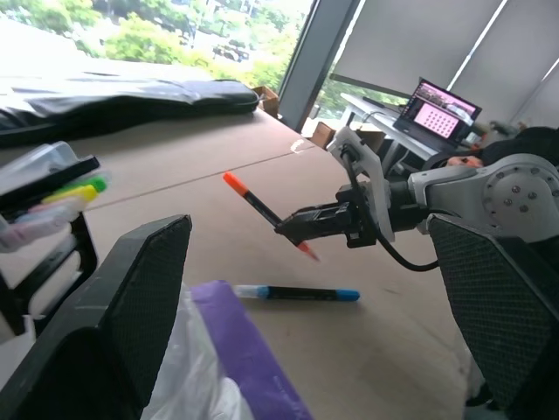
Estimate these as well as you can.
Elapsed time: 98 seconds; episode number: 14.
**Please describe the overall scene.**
The view shows a light brown work surface beside large windows, with greenery visible outside. A robotic arm on the right holds a marker with orange ends, while a marker with blue ends lies on the surface near a purple item and some translucent plastic. An open laptop stands on a white table in the background, and several more markers are visible on the left.

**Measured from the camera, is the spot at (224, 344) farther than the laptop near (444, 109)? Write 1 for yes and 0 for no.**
0

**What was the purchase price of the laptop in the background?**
The price of the laptop cannot be determined from the photo.

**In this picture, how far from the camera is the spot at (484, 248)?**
The depth is 3.0 in.

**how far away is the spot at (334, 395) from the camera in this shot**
I'd say 10.2 in.

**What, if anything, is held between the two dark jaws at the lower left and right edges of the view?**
Nothing appears to be held.

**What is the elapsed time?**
98 seconds.

